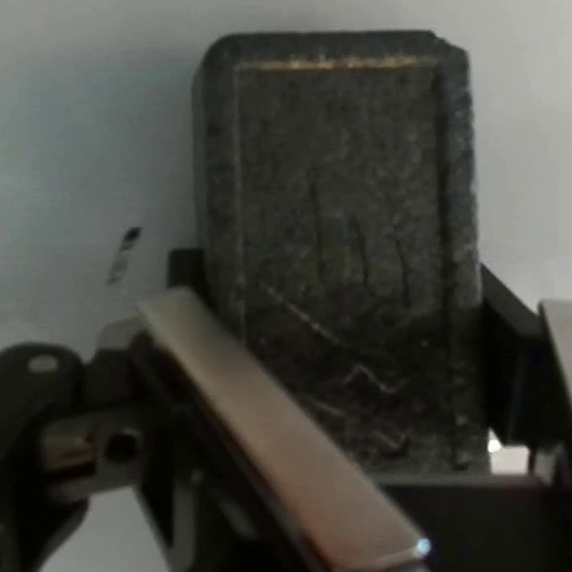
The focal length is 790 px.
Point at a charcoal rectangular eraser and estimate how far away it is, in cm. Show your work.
Position in the image: (334, 131)
Edge pixels: (205, 258), (476, 247)
Apparent span = √((476 − 205)² + (258 − 247)²) = 271 px
Real span ≈ 4.8 cm
Depth = focal length × real span / apparent span = 790 × 4.8 / 271 = 14.0 cm
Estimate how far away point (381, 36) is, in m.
0.142
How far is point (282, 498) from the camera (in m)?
0.080
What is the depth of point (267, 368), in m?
0.136
